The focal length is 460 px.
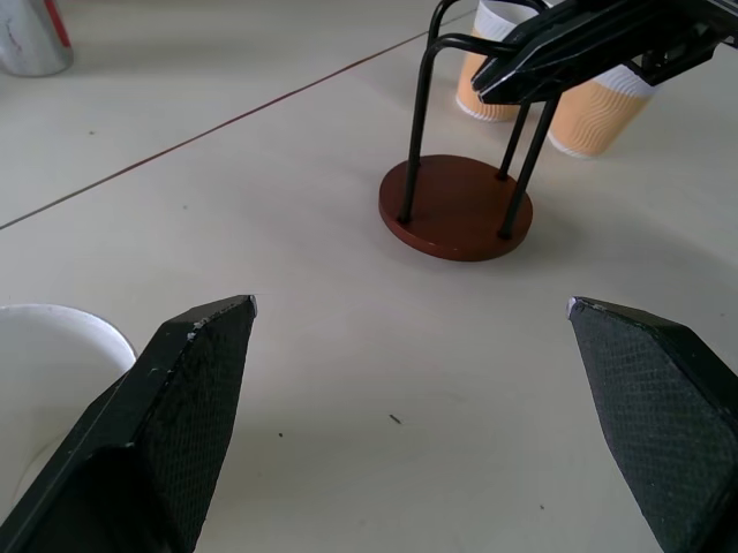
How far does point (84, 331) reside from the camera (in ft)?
0.480

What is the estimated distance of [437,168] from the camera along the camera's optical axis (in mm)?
334

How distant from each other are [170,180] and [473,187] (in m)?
0.207

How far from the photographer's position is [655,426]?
0.238 feet

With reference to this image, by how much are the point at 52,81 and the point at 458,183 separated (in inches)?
12.25

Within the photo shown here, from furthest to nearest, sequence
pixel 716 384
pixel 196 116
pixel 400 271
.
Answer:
1. pixel 196 116
2. pixel 400 271
3. pixel 716 384

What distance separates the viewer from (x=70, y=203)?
27.4 centimetres

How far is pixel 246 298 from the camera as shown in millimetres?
99

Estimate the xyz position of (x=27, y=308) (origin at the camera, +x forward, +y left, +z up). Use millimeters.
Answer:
(140, 107, -9)

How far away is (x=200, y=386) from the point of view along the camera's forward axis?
71 millimetres

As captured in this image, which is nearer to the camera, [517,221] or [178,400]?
[178,400]

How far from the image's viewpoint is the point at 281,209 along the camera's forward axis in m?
0.297

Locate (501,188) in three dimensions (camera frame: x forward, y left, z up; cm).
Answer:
(33.1, -9.6, 6.6)

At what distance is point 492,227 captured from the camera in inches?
11.93

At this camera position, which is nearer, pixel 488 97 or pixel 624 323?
pixel 624 323

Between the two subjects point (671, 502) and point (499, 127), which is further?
point (499, 127)

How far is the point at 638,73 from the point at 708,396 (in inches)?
7.15

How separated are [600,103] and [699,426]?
345 millimetres

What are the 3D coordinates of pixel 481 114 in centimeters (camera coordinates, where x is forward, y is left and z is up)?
(39.1, -9.7, 14.2)

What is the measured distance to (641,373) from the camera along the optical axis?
0.076m

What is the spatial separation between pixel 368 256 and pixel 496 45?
13.8cm

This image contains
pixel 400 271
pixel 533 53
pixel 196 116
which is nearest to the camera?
pixel 533 53
